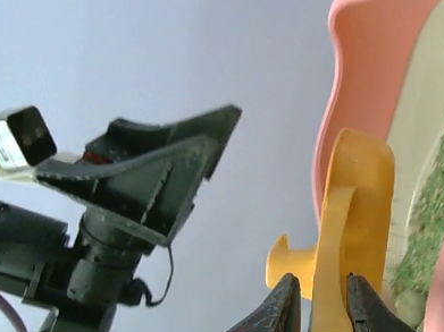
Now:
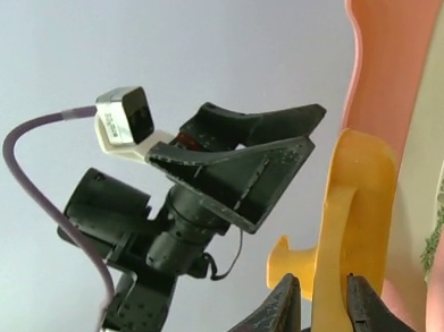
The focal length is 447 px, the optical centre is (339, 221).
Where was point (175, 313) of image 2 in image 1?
out of view
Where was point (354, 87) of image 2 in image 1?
[333, 106]
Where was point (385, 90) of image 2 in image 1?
[363, 111]
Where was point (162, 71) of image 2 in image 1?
[124, 89]
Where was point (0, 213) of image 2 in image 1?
out of view
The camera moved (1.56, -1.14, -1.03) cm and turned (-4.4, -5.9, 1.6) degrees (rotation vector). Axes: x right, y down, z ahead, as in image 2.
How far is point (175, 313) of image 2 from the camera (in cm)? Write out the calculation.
Same point in image 1: out of view, so can't triangulate
Estimated depth ≈ 83.0 cm
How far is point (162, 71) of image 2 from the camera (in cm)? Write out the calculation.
Same point in image 1: (124, 89)
Lens distortion: small
Corrected for the turn = (124, 89) rotated by (4.4, 5.9, -1.6) degrees = (170, 63)
Shift in x = 170 - 162 = 8 px, too small to triangulate
Estimated depth ≈ 77.1 cm
